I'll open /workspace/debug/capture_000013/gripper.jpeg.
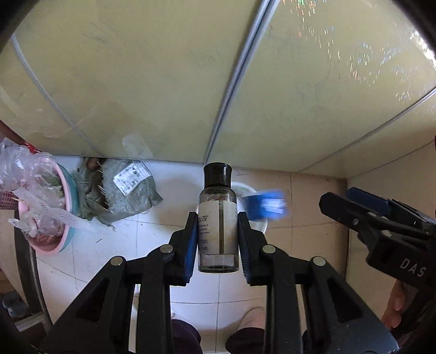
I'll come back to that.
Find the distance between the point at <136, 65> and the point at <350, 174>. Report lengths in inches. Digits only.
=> 32.6
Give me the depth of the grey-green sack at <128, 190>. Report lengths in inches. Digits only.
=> 17.8
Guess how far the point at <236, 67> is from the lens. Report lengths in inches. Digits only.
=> 7.0
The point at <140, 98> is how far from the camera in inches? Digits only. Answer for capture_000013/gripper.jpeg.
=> 9.2
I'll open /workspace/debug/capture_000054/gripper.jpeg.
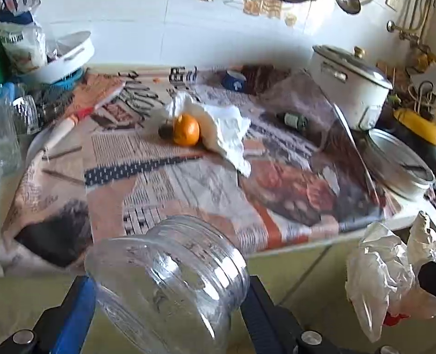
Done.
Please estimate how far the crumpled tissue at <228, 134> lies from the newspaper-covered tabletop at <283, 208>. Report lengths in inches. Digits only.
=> 6.5
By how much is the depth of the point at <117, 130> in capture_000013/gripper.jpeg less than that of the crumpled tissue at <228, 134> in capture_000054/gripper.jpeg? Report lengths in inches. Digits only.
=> 7.1
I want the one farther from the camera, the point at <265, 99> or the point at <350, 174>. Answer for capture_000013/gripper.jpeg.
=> point at <350, 174>
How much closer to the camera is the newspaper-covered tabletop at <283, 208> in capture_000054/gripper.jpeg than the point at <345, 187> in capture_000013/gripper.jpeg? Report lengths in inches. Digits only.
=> 8.4
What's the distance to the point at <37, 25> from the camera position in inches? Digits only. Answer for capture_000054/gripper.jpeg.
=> 15.8
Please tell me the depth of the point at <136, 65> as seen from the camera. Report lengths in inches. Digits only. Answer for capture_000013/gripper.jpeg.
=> 6.5
